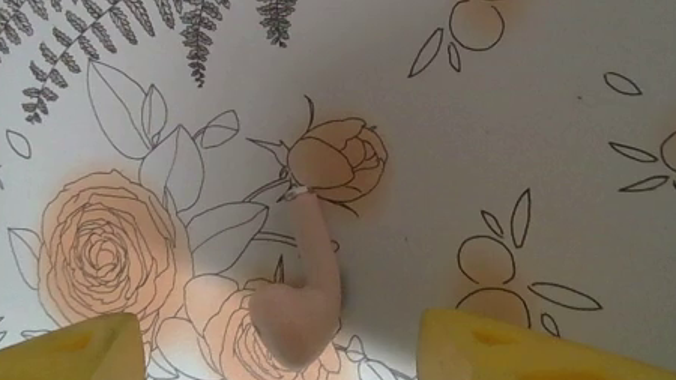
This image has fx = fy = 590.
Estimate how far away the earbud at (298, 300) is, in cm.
10.7
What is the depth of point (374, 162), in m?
0.110
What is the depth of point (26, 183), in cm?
13.9
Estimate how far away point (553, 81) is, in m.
0.100
